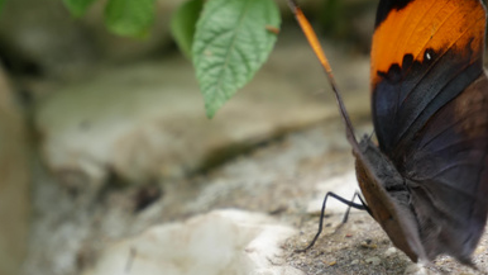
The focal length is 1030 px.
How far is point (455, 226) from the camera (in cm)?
21.9
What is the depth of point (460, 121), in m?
0.227
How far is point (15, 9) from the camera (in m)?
0.371
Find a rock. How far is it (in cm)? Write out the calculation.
Position in the image: (177, 122)
Endpoints: (43, 142), (364, 86)
Span in the image = √((364 − 43)² + (142 − 86)²) = 326 px
Actual span ≈ 10.4 cm
Depth = focal length × actual span / span in the image = 1030 × 10.4 / 326 = 32.9 cm
